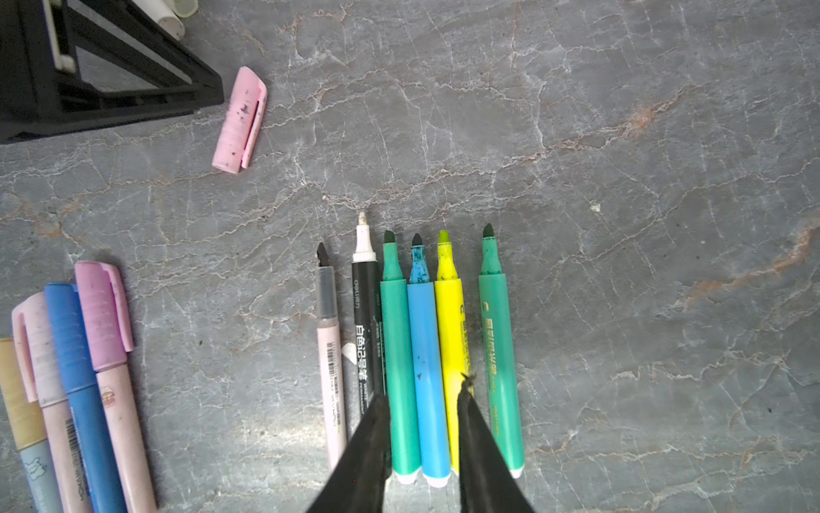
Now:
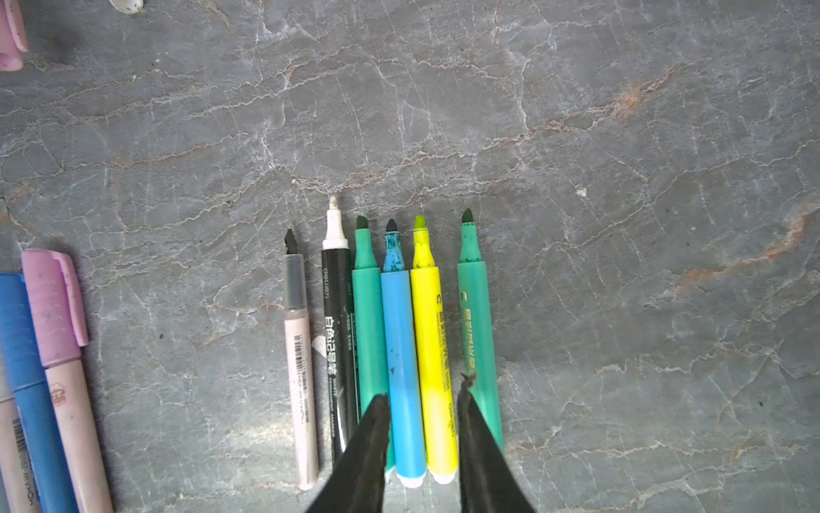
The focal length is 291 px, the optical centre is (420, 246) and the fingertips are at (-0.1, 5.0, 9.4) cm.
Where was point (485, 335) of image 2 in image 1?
[506, 343]
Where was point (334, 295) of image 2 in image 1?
[364, 305]
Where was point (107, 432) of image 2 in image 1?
[150, 432]
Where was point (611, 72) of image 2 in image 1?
[623, 94]
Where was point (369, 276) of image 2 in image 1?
[396, 287]
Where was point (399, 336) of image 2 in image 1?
[425, 344]
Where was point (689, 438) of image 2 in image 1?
[700, 443]
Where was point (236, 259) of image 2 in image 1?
[271, 270]
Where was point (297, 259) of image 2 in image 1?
[329, 271]
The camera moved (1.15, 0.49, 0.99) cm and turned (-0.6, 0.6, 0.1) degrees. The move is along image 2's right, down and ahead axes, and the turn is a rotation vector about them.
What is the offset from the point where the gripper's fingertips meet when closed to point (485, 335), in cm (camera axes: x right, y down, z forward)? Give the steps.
Same point in image 1: (506, 343)
Lens distortion: small
Corrected for the turn = (506, 343) rotated by (0.6, -0.6, -0.1) degrees = (503, 339)
Shift in x = 503 − 485 = 18 px
Pixels from centre = 503 − 420 = 83 px
Depth = (focal length × move right − pixels from centre × move ahead) ÷ shift = (291 × 1.15 − 83 × 0.99) ÷ 18 = (334.65 − 82.17) ÷ 18 = 252.48 ÷ 18 = 14.0 cm
Right of the camera ≈ 3.2 cm
Down from the camera ≈ 4.0 cm
From the fingertips = (right, down, depth) − fingertips = (3.2, 4.0, 14.0) − (-0.1, 5.0, 9.4) = (3.3, -1.0, 4.6) cm
Between the fingers? no
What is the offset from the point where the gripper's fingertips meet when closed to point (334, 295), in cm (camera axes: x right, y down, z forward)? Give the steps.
Same point in image 1: (364, 305)
Lens distortion: small
Corrected for the turn = (364, 305) rotated by (0.6, -0.6, -0.1) degrees = (361, 302)
Shift in x = 361 − 334 = 27 px
Pixels from centre = 361 − 420 = -59 px
Depth = (focal length × move right − pixels from centre × move ahead) ÷ shift = (291 × 1.15 − (-59) × 0.99) ÷ 27 = (334.65 − (-58.41)) ÷ 27 = 393.06 ÷ 27 = 14.6 cm
Right of the camera ≈ -4.3 cm
Down from the camera ≈ 2.3 cm
From the fingertips = (right, down, depth) − fingertips = (-4.3, 2.3, 14.6) − (-0.1, 5.0, 9.4) = (-4.2, -2.7, 5.2) cm
Between the fingers? no
